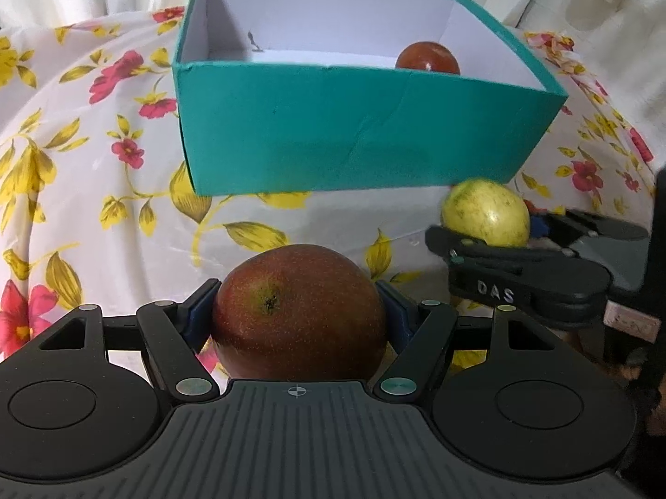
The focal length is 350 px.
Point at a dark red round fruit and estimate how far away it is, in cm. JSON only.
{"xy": [298, 313], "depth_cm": 10.0}
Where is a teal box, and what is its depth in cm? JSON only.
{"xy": [293, 96], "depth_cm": 17.8}
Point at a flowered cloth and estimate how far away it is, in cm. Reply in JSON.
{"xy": [58, 196], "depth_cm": 22.7}
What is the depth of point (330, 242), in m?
0.23
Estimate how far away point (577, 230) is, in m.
0.17
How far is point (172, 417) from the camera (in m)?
0.05
